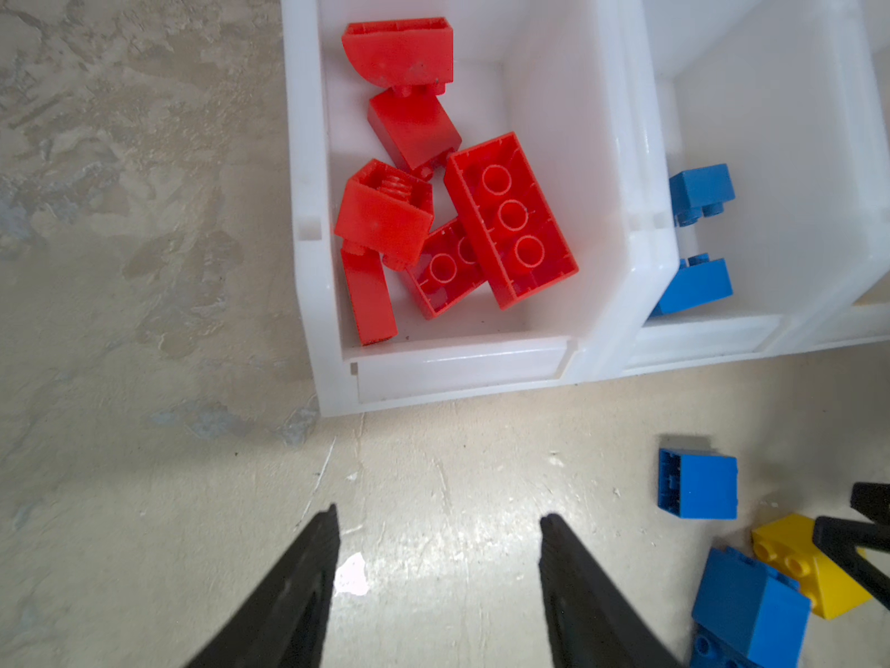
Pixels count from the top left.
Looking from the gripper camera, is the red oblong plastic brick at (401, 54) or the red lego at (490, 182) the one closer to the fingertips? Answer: the red lego
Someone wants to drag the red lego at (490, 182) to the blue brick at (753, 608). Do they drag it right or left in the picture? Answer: right
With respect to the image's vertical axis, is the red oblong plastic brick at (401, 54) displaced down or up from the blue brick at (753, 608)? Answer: up
